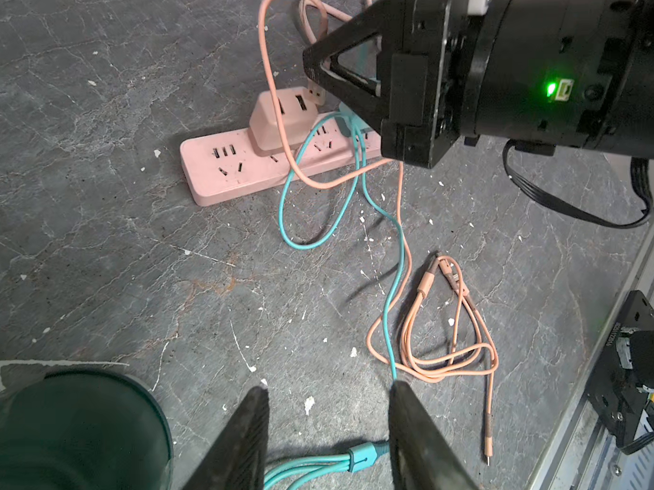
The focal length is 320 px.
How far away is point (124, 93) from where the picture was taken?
0.249 m

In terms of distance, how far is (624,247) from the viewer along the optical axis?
1.606ft

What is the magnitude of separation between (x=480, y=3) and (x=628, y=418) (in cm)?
46.3

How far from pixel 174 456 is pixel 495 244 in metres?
0.361

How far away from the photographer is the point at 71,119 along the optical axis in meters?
0.230

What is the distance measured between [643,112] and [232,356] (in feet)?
0.828

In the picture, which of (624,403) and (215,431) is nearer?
(215,431)

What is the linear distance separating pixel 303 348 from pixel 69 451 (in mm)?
164

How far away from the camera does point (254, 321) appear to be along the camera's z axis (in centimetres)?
24.9

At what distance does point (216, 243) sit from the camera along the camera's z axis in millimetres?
250

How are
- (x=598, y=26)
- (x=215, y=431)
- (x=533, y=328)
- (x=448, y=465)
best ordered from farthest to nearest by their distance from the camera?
(x=533, y=328)
(x=215, y=431)
(x=598, y=26)
(x=448, y=465)

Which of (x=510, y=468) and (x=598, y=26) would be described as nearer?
(x=598, y=26)

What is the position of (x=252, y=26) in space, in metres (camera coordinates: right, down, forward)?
(-0.076, -0.208, 0.313)

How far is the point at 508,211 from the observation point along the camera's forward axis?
400mm

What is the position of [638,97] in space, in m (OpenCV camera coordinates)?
(0.113, -0.050, 0.112)

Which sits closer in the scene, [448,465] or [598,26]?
[448,465]

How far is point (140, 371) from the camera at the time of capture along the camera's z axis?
0.214 m

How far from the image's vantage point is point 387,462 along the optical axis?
0.265 m

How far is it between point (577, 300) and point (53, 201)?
55.0 centimetres

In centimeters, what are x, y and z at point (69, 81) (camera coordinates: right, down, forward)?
(-19.4, -11.6, 23.5)

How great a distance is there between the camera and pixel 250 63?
11.88 inches

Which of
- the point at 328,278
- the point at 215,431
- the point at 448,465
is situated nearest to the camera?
the point at 448,465

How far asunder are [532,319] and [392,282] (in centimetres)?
19.2
